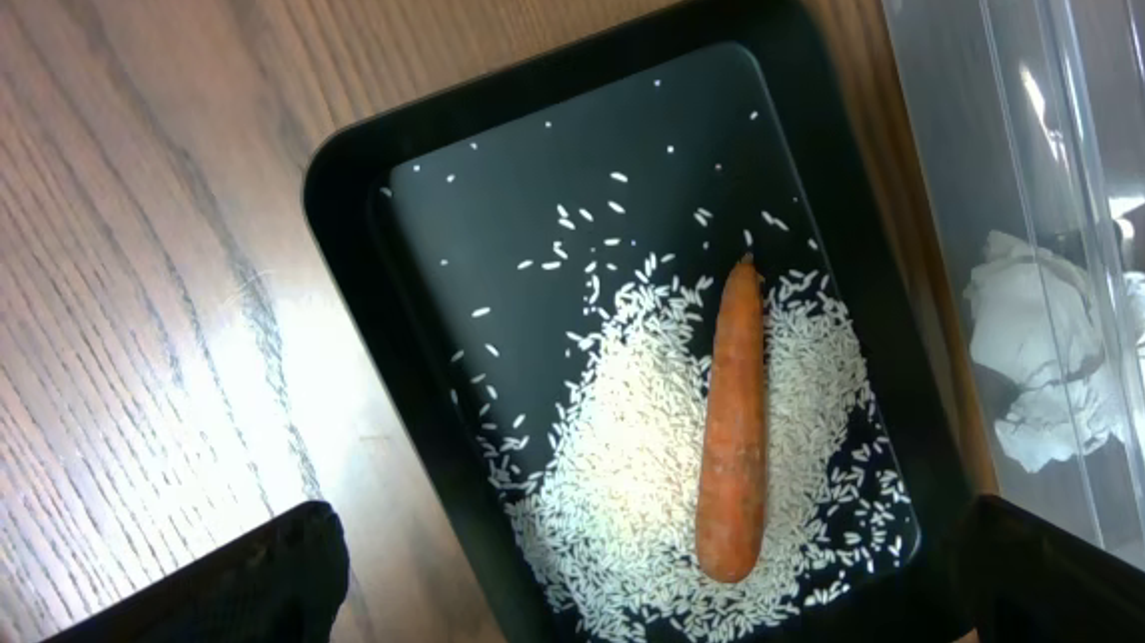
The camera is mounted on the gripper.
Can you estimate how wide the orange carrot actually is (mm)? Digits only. 25
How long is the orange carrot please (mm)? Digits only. 133
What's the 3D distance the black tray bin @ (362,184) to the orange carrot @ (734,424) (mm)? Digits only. 169
